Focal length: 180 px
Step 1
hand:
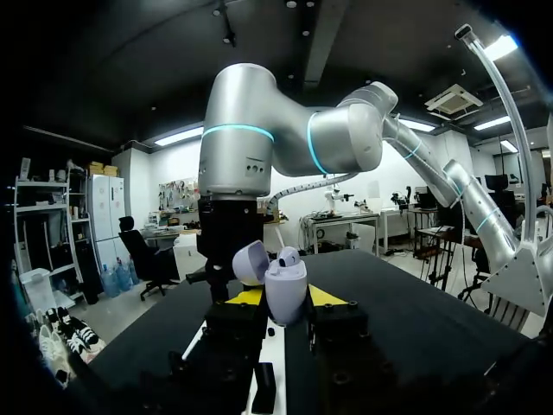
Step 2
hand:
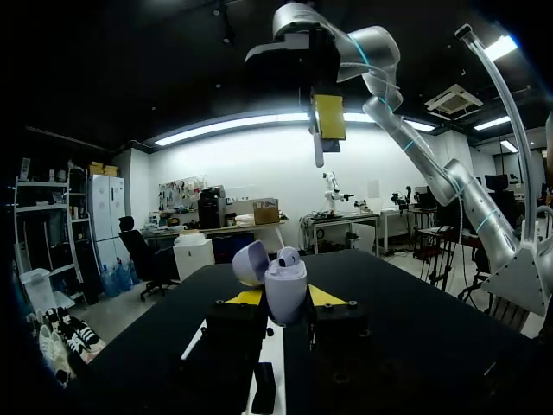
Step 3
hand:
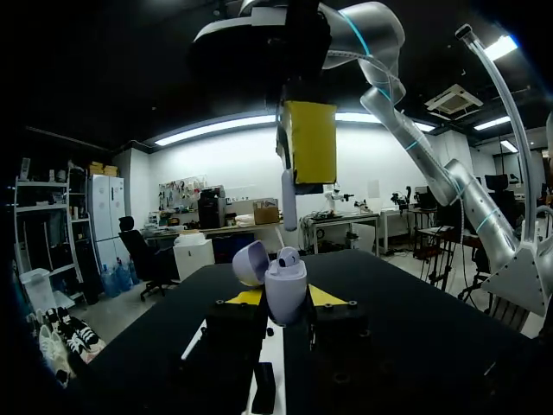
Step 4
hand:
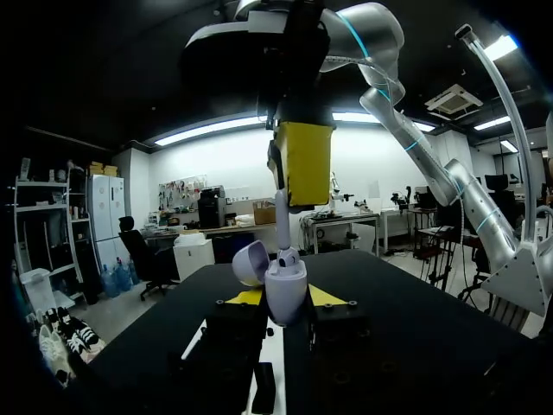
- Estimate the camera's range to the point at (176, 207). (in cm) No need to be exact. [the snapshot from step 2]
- About 307 cm.
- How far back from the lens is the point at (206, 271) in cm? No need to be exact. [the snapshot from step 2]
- About 64 cm.
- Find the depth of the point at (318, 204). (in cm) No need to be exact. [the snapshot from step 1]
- About 313 cm.
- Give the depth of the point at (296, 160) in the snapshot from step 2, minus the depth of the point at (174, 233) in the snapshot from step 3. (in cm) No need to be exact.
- 65 cm.
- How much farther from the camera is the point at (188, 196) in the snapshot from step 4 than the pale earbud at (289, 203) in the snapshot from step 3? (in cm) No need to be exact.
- 297 cm.
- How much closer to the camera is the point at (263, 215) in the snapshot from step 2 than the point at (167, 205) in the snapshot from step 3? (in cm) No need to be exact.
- 54 cm.
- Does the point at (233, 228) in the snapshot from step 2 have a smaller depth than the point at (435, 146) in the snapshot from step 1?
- Yes.
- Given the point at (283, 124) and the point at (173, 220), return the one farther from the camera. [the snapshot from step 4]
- The point at (173, 220).
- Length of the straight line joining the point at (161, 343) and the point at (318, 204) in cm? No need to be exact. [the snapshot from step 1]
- About 304 cm.
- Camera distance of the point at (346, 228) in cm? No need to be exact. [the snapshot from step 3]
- About 324 cm.
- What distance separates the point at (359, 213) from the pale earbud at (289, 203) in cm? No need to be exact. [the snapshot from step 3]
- About 257 cm.
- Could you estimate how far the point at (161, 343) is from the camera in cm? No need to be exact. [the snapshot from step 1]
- About 21 cm.
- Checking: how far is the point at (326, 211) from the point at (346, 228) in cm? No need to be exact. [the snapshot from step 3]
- About 73 cm.
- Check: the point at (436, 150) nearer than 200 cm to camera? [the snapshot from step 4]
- No.
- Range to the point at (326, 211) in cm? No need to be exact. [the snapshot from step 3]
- About 278 cm.
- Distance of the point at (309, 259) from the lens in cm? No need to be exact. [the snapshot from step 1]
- About 68 cm.
